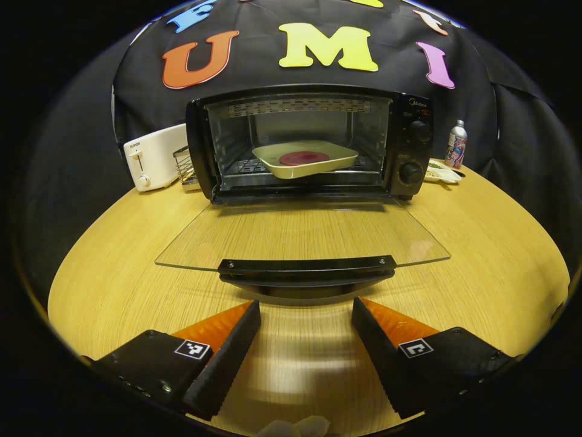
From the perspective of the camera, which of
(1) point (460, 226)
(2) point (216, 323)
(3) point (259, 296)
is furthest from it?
(1) point (460, 226)

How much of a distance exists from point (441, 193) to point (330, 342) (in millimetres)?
355

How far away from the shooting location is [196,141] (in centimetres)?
21.9

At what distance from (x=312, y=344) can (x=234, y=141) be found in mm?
343

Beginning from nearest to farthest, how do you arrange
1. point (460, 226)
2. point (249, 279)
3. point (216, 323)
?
point (216, 323), point (249, 279), point (460, 226)

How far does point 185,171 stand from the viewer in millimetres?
364

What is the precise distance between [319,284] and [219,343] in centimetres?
8.4

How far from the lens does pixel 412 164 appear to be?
0.708ft

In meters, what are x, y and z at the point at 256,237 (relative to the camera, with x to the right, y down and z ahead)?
(-0.043, 0.025, 0.232)

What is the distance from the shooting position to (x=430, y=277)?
15.3 centimetres

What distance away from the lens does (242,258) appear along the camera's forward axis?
0.20m

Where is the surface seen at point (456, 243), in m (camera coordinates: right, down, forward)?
(0.215, 0.037, 0.184)

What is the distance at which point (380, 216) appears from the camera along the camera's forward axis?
245mm

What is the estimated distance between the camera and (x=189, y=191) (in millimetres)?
362

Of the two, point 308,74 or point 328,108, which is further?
point 308,74

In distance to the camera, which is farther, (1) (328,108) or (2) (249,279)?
(1) (328,108)

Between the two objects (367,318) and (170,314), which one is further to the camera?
(170,314)

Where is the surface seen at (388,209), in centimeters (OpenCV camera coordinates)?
(14.2, -1.5, 25.8)

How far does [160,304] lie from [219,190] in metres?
0.19

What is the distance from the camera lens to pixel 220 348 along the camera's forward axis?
0.08 m

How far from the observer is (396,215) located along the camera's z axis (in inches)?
9.62

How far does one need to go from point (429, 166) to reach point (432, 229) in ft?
0.95

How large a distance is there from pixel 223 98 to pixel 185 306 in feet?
0.86
